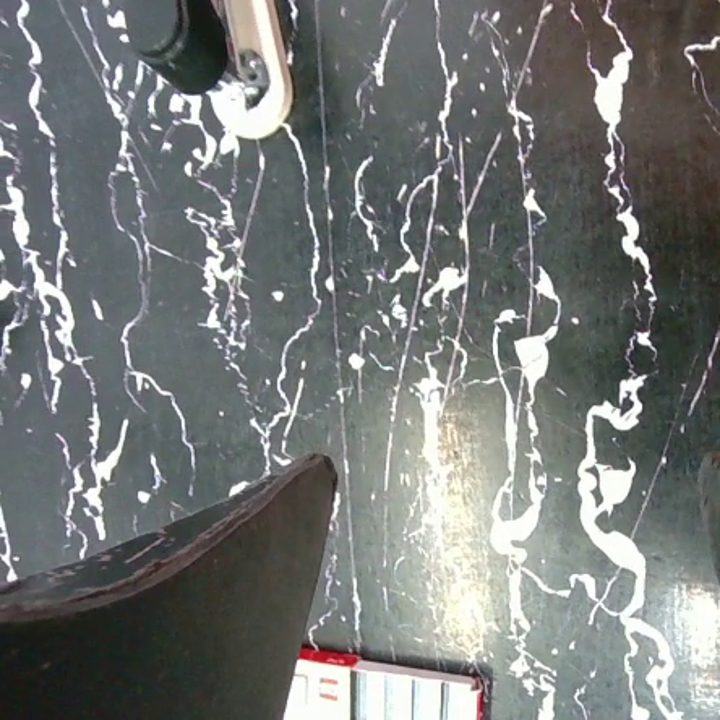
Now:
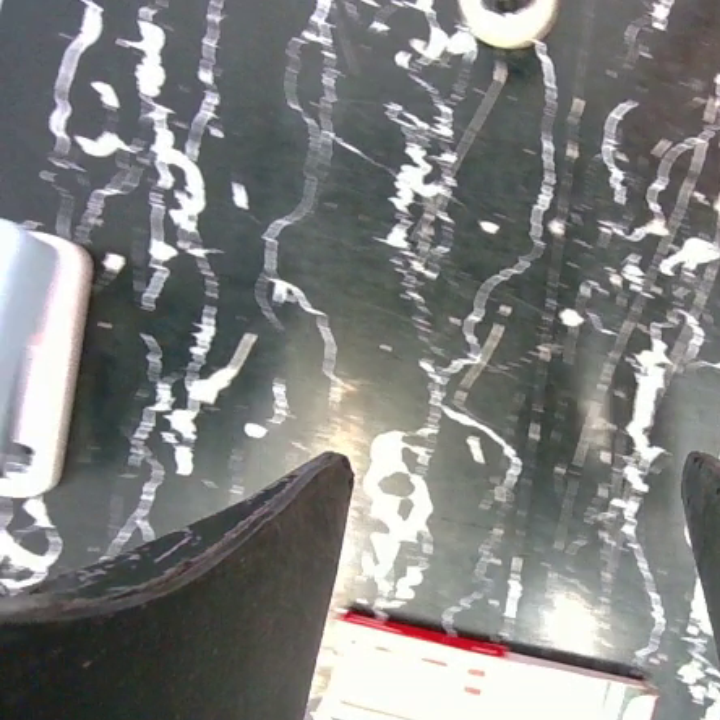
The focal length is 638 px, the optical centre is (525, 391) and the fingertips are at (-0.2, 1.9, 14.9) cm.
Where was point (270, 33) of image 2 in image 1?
[93, 173]
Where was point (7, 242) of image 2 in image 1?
out of view
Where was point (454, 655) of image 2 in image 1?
[313, 668]
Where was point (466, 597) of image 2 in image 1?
[321, 616]
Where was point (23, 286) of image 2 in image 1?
out of view
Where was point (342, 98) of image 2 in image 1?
[151, 212]
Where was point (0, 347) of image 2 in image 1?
out of view
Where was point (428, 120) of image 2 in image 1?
[217, 215]
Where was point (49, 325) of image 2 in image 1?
out of view
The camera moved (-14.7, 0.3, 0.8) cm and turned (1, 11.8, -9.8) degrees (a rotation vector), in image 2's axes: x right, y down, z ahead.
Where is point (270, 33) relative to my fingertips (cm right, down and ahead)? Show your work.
In image 1: (93, 173)
Lens distortion: small
Corrected for the turn = (93, 173) rotated by (-1, -11.8, 9.8) degrees = (-73, 53)
Disparity in x = -73 - 270 = -343 px
Pixels from centre = -73 - 525 = -598 px
Depth = (focal length * move right - pixels from centre * move ahead) / disparity = (638 * (-14.7) - (-598) * 0.8) / (-343) = (-9378.6 - (-478.4)) / (-343) = -8900.2 / (-343) = 25.9 cm
Right of the camera ≈ -10.5 cm
Down from the camera ≈ -14.8 cm
From the fingertips = (right, down, depth) - fingertips = (-10.5, -14.8, 25.9) - (-0.2, 1.9, 14.9) = (-10.3, -16.7, 11.0) cm
If I closed now, would that point be between the fingertips? no
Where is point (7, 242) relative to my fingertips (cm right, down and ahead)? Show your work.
In image 1: out of view, so can't triangulate
Estimated depth ≈ 23.9 cm
Right of the camera ≈ -19.7 cm
Down from the camera ≈ -5.7 cm
From the fingertips = (right, down, depth) - fingertips = (-19.7, -5.7, 23.9) - (-0.2, 1.9, 14.9) = (-19.5, -7.6, 9.0) cm
If I closed now, would that point be between the fingertips? no
